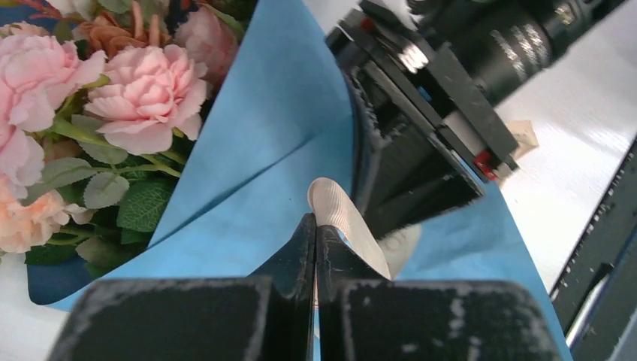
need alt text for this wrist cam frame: A dark gripper over blue sheet material, with pink and peach flowers on the left and more black robotic hardware on the right.
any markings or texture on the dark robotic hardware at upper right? Yes, it's speckled with small purplish light spots.
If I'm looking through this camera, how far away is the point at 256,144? 202 mm
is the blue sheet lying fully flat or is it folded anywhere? It's folded, with a visible crease and overlapping layers.
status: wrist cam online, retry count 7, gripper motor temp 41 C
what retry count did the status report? The status reported a retry count of 7.
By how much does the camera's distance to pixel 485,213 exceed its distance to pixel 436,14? 81 mm
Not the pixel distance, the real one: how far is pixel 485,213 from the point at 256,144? 163 mm
